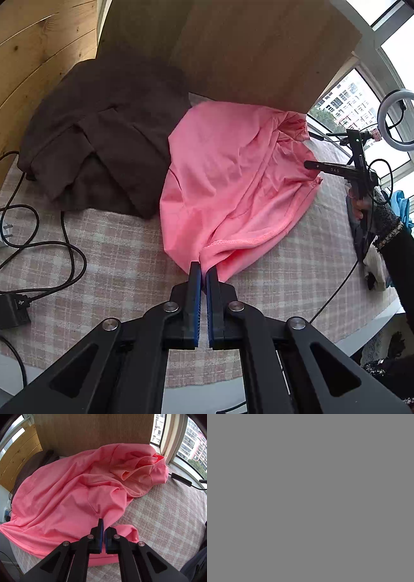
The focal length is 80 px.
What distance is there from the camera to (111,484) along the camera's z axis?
146 millimetres

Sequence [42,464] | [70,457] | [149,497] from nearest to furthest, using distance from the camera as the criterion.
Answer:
[149,497]
[70,457]
[42,464]

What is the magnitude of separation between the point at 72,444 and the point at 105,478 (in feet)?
0.59

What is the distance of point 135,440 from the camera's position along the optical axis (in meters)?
0.11

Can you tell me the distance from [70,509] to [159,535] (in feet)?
0.60

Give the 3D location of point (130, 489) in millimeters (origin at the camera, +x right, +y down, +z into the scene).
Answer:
(53, -22, 151)

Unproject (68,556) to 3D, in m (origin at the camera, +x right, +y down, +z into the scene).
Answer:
(-0.032, 0.051, 0.053)

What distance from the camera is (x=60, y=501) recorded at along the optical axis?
0.16 meters

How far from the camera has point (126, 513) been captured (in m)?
0.14

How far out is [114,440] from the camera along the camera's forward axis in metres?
0.13

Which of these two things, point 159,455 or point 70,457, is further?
point 70,457

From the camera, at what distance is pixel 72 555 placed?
0.06 metres

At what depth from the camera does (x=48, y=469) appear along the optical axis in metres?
0.18

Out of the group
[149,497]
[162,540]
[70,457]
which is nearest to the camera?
[162,540]

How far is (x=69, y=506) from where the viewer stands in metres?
0.15

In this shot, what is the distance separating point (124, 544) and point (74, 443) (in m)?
0.28

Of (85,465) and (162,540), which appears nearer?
(162,540)

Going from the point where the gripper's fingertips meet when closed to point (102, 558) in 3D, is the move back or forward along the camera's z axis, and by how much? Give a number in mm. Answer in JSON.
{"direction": "back", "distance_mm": 22}

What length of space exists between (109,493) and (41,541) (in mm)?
177

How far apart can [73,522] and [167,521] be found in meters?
0.19

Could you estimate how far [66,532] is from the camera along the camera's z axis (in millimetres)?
128

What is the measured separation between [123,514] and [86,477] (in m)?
0.10

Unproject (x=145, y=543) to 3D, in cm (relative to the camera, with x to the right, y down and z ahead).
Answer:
(4.2, 4.4, 6.4)

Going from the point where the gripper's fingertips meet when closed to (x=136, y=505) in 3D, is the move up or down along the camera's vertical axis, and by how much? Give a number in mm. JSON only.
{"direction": "up", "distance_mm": 26}

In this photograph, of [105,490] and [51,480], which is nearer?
[105,490]

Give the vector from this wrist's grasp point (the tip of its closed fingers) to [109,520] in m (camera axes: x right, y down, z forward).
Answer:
(0.007, -0.009, -0.021)

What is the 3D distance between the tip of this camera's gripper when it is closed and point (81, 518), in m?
0.04
